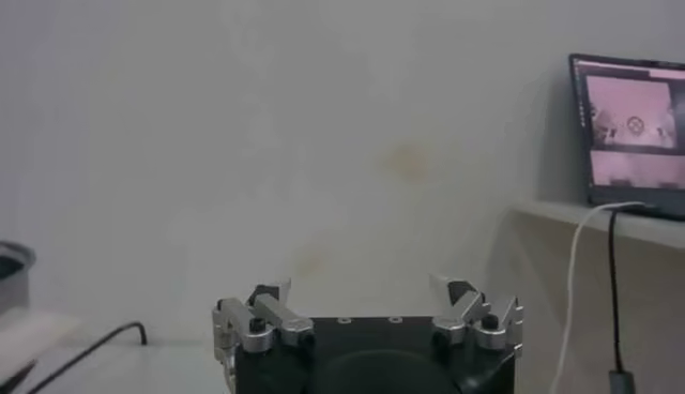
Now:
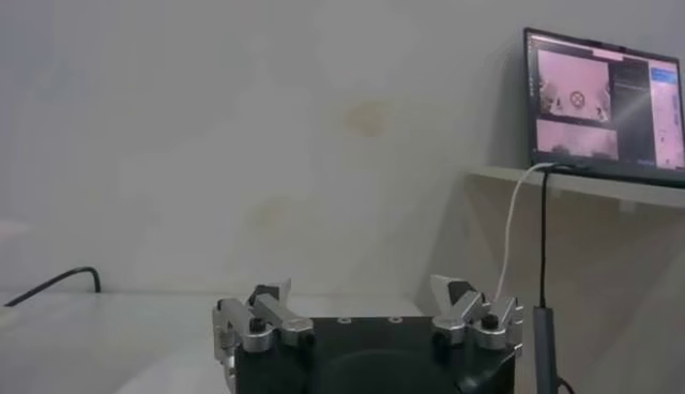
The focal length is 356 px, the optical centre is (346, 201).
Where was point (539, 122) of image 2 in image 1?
[594, 154]
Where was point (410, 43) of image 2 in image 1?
[448, 79]
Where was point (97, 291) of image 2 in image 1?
[144, 344]
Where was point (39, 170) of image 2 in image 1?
[91, 228]
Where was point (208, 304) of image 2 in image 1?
hidden
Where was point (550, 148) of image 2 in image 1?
[608, 181]
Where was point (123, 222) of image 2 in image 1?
[168, 275]
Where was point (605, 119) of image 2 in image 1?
[670, 145]
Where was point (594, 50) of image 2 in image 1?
[650, 71]
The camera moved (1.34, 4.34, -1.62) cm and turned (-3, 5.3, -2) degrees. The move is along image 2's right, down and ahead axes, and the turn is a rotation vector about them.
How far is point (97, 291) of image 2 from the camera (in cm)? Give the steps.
Same point in image 1: (144, 344)
Lens distortion: small
With the camera's turn undone = (144, 344) rotated by (3, -5.3, 2) degrees = (98, 323)
Parallax in y = 323 - 291 = 32 px
Pixels from centre = 323 - 201 = 122 px
Depth = (focal length × move down - pixels from centre × move ahead) / parallax = (356 × 4.34 - 122 × (-1.62)) / 32 = (1545.04 - (-197.64)) / 32 = 1742.68 / 32 = 54.5 cm
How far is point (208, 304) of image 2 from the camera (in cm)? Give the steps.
Same point in image 1: hidden, so can't triangulate
Depth by eye ≈ 54.1 cm
